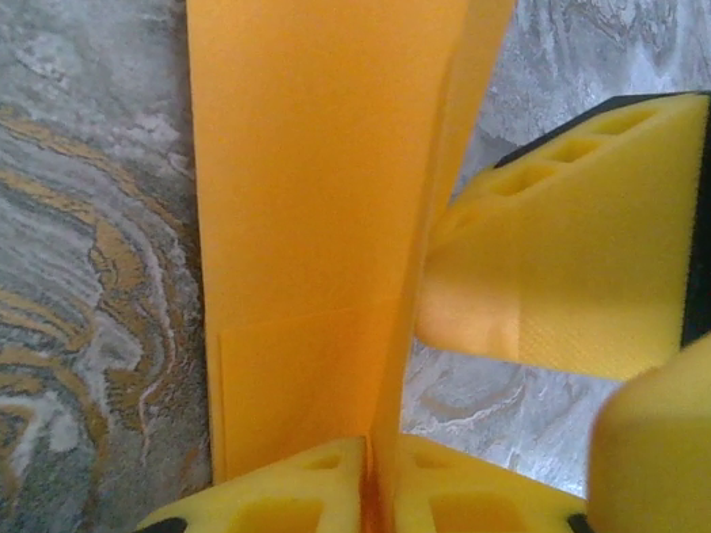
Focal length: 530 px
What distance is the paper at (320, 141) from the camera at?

3.7 inches.

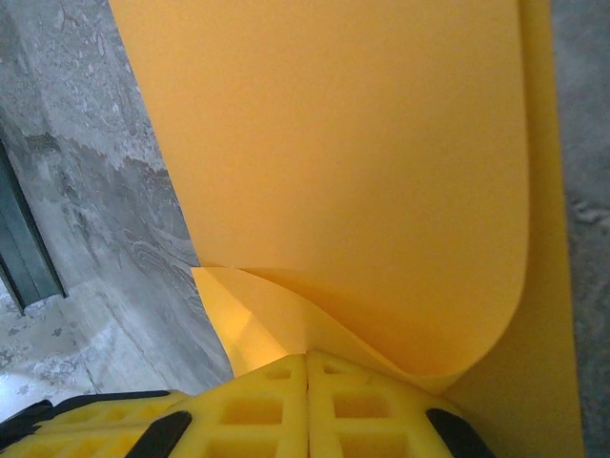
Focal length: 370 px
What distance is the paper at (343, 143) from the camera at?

2.4 inches.

